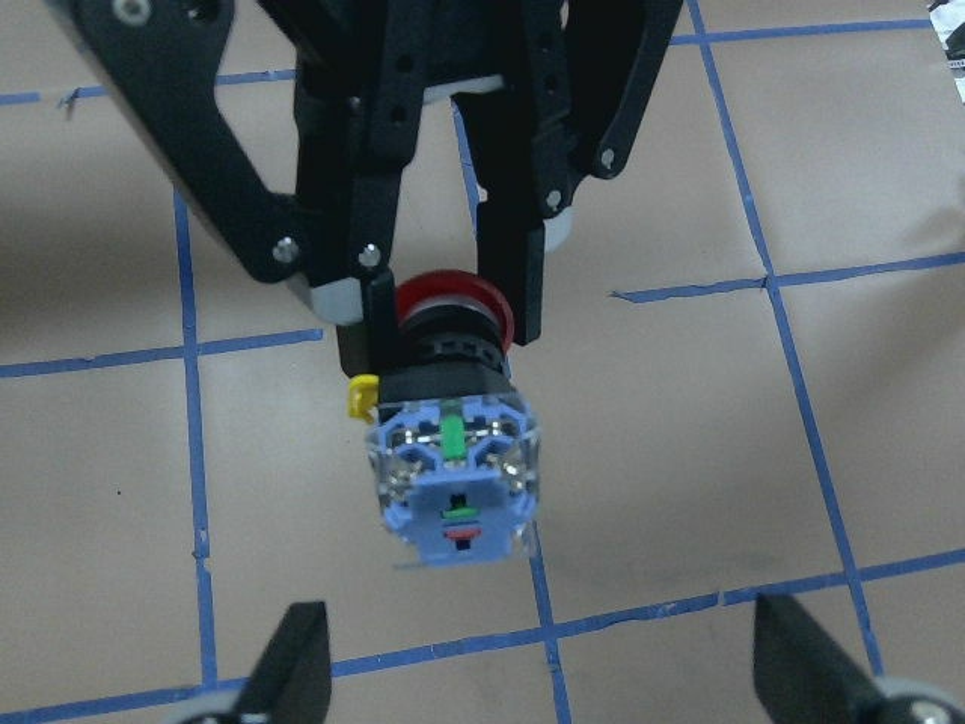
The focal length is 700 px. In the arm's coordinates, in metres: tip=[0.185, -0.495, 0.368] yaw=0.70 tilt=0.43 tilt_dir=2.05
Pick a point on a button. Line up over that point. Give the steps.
Button: at (453, 469)
Going straight down, the gripper lands at: (459, 596)
Offset right in the image ≈ -0.020 m
Offset up in the image ≈ 0.030 m
Image right, in the arm's axes = (cos(yaw), sin(yaw)) = (cos(0.70), sin(0.70)) = (0.765, 0.644)
Image up, in the arm's axes = (-sin(yaw), cos(yaw)) = (-0.644, 0.765)
Move = offset right × image right + offset up × image up = -0.020 × (0.765, 0.644) + 0.030 × (-0.644, 0.765) = (-0.035, 0.010) m
Goal = tip + move = (0.185, -0.495) + (-0.035, 0.010) = (0.150, -0.485) m
Distance to move = √((-0.035)² + 0.010²) = 0.036 m
Lined up already (within 0.02 m)? 0.036 ≥ 0.02, so no
